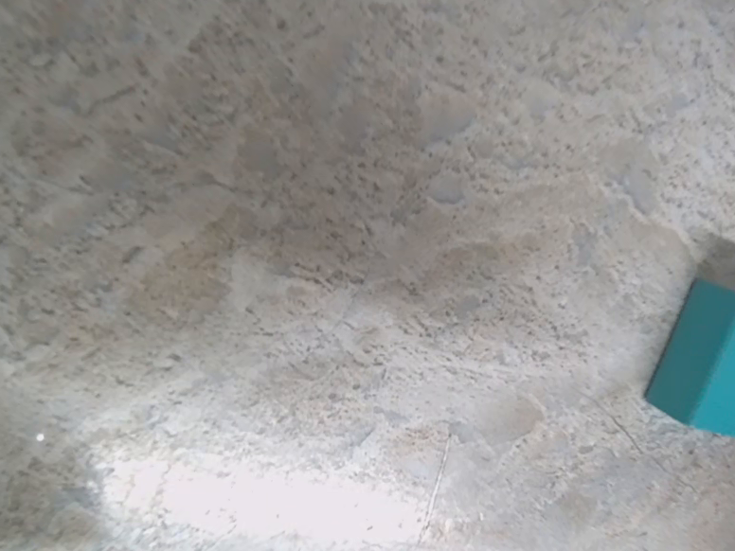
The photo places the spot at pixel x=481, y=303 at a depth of 13 centimetres.
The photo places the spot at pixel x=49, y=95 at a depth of 9 centimetres.
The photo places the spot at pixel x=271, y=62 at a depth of 10 centimetres.
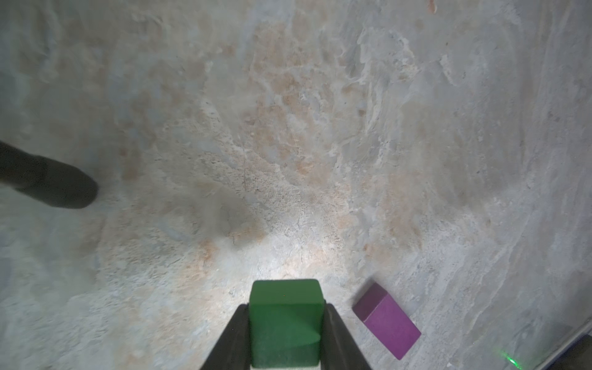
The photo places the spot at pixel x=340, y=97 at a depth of 13 centimetres.
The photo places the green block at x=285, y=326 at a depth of 8 centimetres.
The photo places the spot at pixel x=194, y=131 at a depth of 11 centimetres.
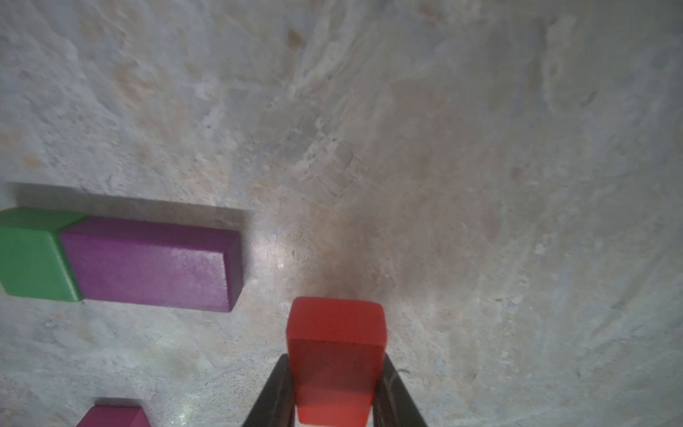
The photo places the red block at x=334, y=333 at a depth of 8 centimetres.
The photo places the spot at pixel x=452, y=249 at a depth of 11 centimetres.
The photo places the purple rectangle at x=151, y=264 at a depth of 9 centimetres.
